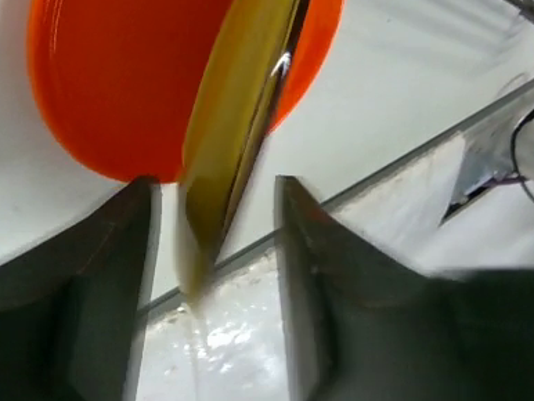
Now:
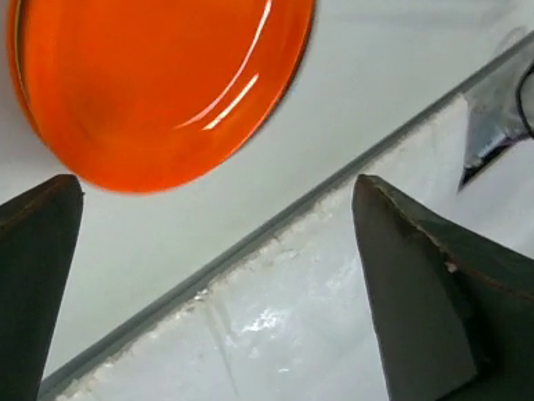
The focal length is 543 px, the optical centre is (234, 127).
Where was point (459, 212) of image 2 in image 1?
[433, 244]
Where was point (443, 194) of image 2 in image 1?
[425, 225]
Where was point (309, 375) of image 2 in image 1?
[270, 392]
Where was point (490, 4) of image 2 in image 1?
[503, 48]
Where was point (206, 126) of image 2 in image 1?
hidden
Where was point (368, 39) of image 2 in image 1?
[389, 67]
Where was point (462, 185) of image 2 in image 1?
[444, 220]
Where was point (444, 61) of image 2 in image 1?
[452, 98]
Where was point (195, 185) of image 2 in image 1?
hidden
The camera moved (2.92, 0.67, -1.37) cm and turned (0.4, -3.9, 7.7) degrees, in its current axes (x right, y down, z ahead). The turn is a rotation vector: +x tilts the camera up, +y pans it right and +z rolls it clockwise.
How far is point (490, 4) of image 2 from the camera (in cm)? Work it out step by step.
Same point in image 1: (503, 48)
Lens distortion: small
Corrected for the turn = (503, 48) rotated by (-0.4, 3.9, -7.7) degrees = (537, 10)
Parallax in x = 537 - 490 = 47 px
Pixels from centre = 537 - 234 = 303 px
Depth = (focal length · move right - pixels from centre · move ahead) / parallax = (543 · 2.92 - 303 · (-1.37)) / 47 = (1585.56 - (-415.11)) / 47 = 2000.67 / 47 = 42.6 cm
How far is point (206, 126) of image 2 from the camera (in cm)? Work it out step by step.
Same point in image 1: hidden, so can't triangulate
Estimated depth ≈ 27.8 cm
